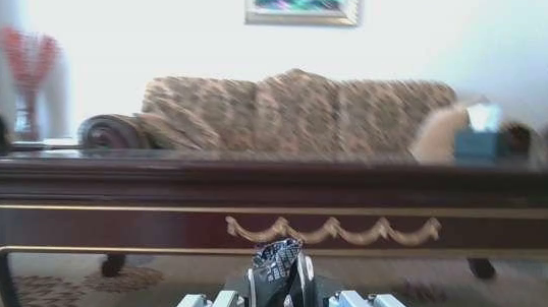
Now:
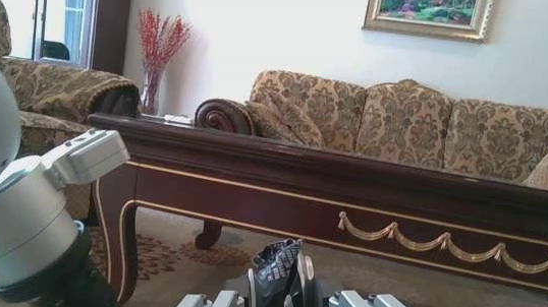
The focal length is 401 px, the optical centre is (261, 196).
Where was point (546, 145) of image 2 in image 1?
[423, 114]
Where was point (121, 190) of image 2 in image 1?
out of view
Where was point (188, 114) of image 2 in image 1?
[77, 133]
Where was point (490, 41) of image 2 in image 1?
[361, 23]
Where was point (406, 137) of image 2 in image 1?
[302, 125]
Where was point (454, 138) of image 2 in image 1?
[345, 119]
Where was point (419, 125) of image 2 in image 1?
[311, 112]
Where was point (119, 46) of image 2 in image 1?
out of view
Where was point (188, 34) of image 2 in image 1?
[61, 47]
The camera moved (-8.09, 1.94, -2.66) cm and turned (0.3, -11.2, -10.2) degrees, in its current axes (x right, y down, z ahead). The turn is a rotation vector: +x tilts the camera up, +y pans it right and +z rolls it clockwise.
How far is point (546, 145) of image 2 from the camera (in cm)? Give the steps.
Same point in image 1: (423, 114)
Lens distortion: small
Without the rotation = (423, 114) rotated by (-0.3, 11.2, 10.2) degrees = (537, 148)
Shift in x = 537 - 546 = -9 px, too small to triangulate
Depth ≈ 227.9 cm
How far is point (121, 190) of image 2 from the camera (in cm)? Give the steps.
Same point in image 1: out of view, so can't triangulate
Depth ≈ 98.4 cm
